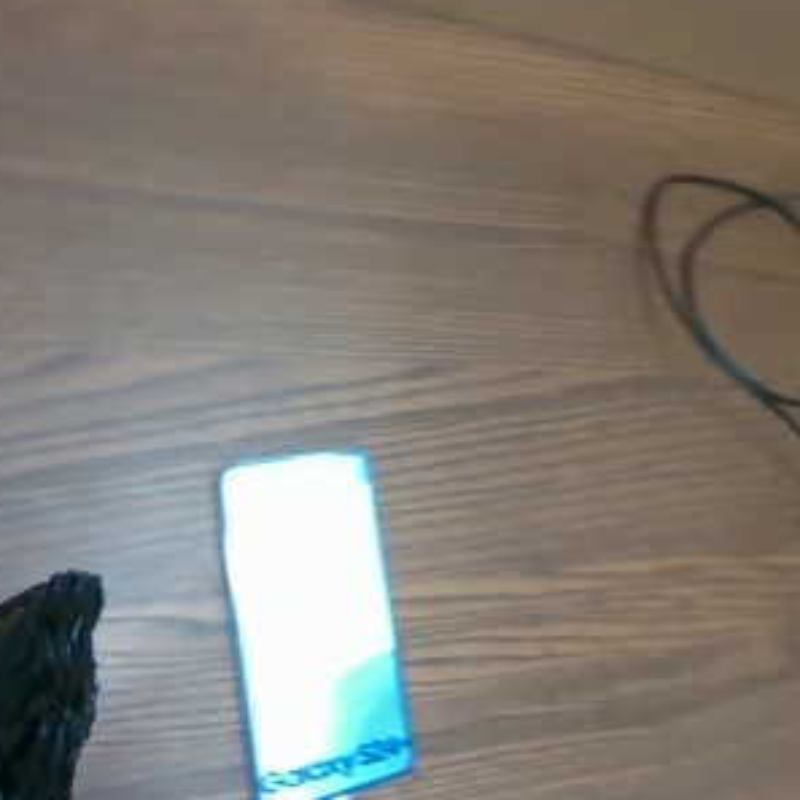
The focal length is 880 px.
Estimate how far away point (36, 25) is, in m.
0.461
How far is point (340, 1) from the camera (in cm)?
56.8
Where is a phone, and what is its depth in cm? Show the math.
Location: (300, 537)
Endpoints: (238, 639), (393, 617)
Apparent size = √((393 − 238)² + (639 − 617)²) = 157 px
True size ≈ 7.4 cm
Depth = focal length × true size / apparent size = 880 × 7.4 / 157 = 41.5 cm
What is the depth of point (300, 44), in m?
0.541
